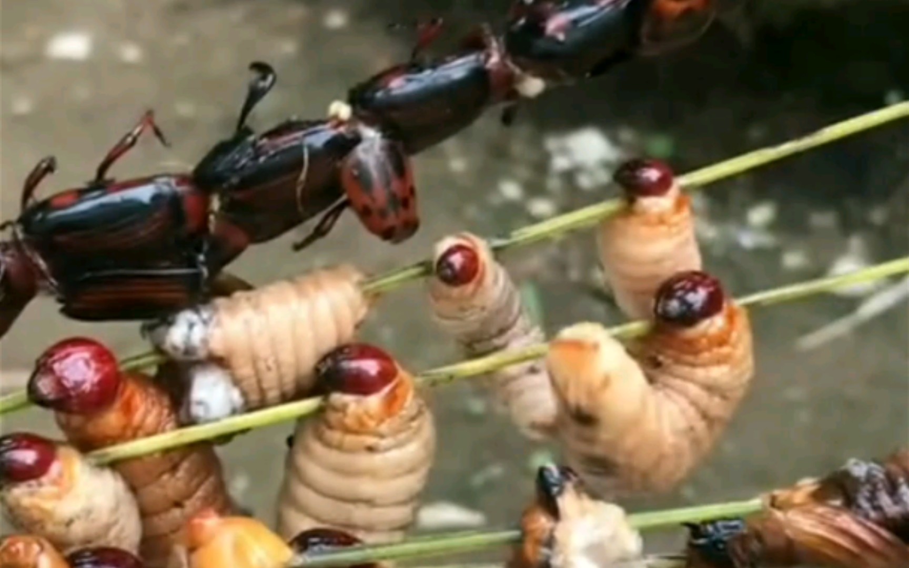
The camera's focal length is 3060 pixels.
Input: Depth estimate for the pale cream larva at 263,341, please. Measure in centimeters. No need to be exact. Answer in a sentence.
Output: Relative to the camera, the pale cream larva at 263,341 sits at a depth of 31 cm.
